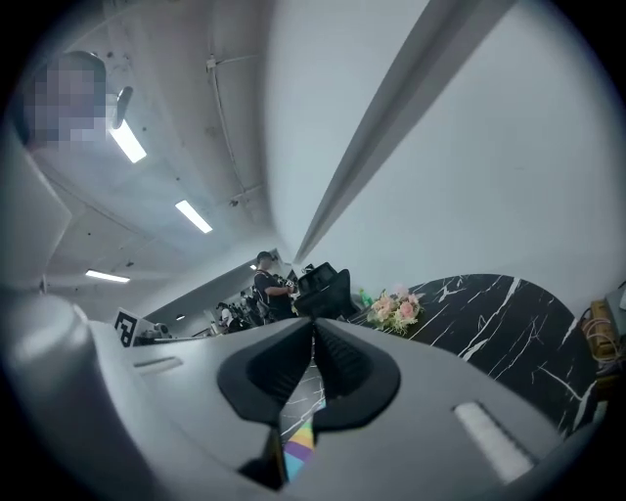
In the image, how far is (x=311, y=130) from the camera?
0.875m

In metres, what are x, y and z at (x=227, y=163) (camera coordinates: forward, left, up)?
(2.158, 1.571, 1.441)

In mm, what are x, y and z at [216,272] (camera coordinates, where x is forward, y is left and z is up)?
(3609, 2791, -737)

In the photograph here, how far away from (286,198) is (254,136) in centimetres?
111.0

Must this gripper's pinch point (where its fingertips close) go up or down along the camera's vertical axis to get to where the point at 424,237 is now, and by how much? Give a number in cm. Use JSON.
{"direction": "up", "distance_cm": 10.2}

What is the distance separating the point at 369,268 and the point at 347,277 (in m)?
0.273

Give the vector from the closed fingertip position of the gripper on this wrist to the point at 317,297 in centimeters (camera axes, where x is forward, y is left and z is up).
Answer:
(99.5, -1.0, -34.8)

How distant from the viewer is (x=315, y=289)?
1.083 metres

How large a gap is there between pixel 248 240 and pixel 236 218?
28.04 inches

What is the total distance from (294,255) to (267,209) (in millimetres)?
1459

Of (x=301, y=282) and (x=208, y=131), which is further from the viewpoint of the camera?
(x=208, y=131)

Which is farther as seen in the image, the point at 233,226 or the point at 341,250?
the point at 233,226

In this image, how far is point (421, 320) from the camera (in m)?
0.353

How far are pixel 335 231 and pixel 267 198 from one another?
2.201 m

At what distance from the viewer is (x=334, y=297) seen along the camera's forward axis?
1174 mm

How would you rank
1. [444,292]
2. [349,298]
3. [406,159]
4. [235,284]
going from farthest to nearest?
[235,284]
[349,298]
[406,159]
[444,292]

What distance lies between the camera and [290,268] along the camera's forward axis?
4.735 meters

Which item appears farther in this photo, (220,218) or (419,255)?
(220,218)

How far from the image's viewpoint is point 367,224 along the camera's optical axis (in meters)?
1.110

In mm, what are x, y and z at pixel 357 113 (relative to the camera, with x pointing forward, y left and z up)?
(546, -191, 624)

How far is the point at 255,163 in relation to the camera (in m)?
2.336

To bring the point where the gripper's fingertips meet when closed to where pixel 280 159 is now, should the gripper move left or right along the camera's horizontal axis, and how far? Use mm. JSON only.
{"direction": "left", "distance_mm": 426}

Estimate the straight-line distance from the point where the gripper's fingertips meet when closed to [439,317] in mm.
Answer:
421

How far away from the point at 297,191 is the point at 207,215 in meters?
2.724

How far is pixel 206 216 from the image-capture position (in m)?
2.959

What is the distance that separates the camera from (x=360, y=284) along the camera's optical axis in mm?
1627

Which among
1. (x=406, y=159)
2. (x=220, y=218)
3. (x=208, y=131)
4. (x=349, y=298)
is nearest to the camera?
(x=406, y=159)
